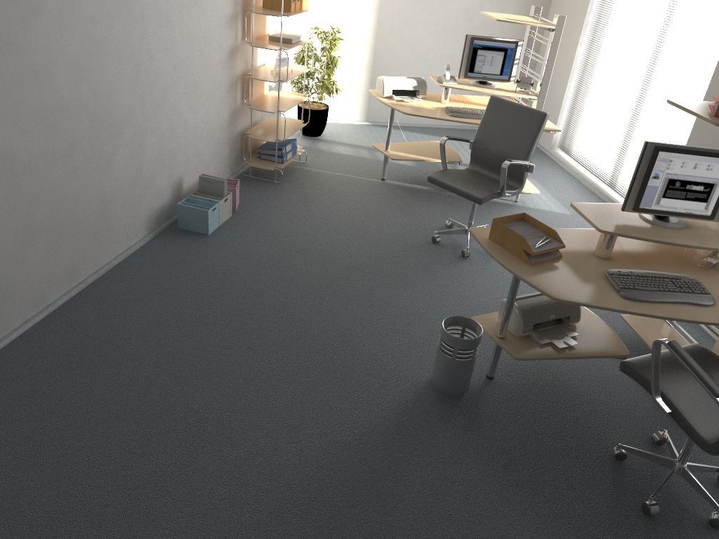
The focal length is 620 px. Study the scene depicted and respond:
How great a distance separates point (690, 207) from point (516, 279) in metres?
1.00

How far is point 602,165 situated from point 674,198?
3066 millimetres

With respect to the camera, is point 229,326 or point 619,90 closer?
point 229,326

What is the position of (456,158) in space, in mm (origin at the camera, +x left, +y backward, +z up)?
(-877, -5654, 1004)

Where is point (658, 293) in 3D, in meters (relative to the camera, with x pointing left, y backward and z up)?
(-1.39, -2.89, -0.11)

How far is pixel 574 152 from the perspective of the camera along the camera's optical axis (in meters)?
6.58

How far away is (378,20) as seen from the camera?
263 inches

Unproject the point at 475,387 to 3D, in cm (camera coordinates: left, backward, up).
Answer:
(-62, -334, -63)

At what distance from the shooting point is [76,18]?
3218 millimetres

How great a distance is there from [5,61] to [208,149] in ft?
6.92

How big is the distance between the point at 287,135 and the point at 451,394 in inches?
119

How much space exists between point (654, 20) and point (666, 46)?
0.31 meters

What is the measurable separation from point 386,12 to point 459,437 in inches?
201

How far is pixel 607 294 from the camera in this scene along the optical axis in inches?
113

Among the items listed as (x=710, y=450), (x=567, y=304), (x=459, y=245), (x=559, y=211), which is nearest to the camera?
(x=710, y=450)

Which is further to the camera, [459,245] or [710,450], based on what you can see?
[459,245]

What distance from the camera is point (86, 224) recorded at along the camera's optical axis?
3679mm

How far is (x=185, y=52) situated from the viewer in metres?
4.28

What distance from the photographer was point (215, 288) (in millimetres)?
3899

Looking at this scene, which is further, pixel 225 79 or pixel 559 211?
pixel 559 211

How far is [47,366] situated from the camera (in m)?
3.12

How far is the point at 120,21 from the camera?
355 centimetres

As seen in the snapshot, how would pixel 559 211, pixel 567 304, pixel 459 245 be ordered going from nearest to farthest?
1. pixel 567 304
2. pixel 459 245
3. pixel 559 211
